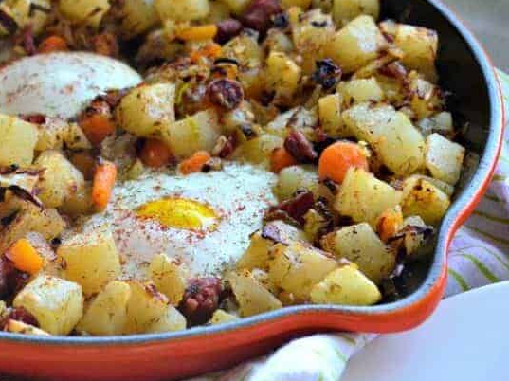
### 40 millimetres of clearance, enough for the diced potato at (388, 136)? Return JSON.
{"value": true}

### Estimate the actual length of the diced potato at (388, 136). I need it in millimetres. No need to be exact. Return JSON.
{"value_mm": 36}

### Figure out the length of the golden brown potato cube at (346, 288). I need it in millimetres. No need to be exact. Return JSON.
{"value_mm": 23}

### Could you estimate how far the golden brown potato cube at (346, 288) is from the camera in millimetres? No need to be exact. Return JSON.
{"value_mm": 585}

